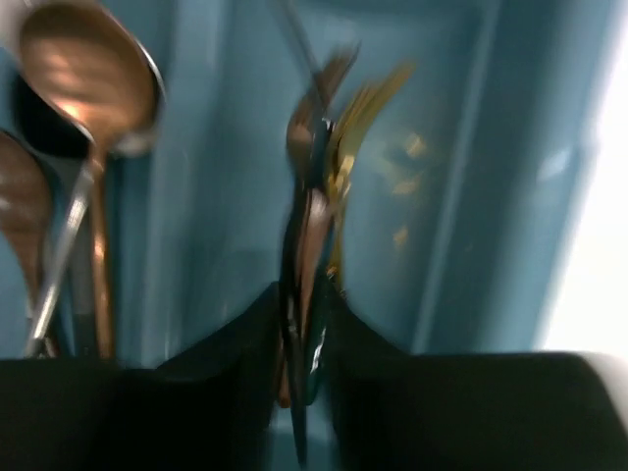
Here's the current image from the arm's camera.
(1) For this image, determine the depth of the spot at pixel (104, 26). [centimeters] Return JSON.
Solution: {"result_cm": 13.2}
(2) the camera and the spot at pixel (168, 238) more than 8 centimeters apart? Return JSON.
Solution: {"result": true}
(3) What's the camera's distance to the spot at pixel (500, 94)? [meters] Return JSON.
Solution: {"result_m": 0.145}
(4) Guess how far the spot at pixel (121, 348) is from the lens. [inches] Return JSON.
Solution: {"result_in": 7.8}
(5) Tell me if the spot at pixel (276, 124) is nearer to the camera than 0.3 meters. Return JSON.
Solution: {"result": true}
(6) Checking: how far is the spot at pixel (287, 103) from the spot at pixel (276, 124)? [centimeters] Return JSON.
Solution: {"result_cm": 1.1}
